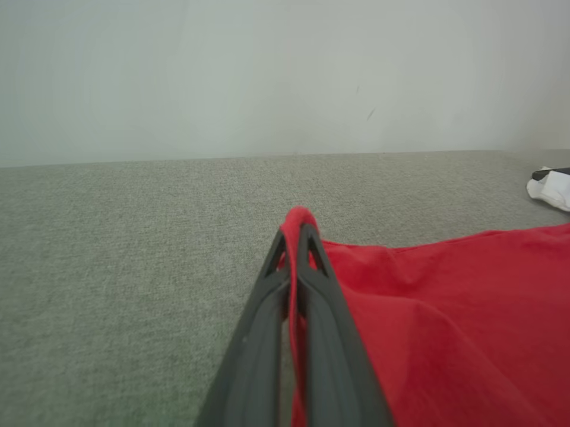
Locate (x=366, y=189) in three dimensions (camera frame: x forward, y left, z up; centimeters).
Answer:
(21.8, -6.2, 1.9)

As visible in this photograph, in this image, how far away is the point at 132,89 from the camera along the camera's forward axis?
34.0 cm

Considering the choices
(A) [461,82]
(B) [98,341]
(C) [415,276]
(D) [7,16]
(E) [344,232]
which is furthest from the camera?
(A) [461,82]

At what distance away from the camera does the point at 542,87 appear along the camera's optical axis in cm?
49.7

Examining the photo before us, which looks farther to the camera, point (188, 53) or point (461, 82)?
point (461, 82)

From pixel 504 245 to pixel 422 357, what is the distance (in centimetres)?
9.9

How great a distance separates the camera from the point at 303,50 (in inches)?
14.47

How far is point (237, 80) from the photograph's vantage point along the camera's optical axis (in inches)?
14.39

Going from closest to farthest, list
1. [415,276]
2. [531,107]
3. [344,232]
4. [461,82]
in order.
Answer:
[415,276] < [344,232] < [461,82] < [531,107]

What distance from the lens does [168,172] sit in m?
0.224

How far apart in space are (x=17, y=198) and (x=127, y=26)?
0.762 ft

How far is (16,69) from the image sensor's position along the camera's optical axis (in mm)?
298

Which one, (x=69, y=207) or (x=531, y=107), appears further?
(x=531, y=107)

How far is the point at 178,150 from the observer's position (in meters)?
0.391

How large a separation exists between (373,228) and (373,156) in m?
0.157

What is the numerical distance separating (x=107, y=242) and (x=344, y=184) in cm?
16.1

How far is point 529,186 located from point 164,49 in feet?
1.291

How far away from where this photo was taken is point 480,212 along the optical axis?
0.203m

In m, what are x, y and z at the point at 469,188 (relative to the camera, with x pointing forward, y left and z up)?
(0.238, -0.157, 0.021)

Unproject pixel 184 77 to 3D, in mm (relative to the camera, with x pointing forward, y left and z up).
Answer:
(349, 120, 163)

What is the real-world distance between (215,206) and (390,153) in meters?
0.231

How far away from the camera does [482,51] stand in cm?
43.2
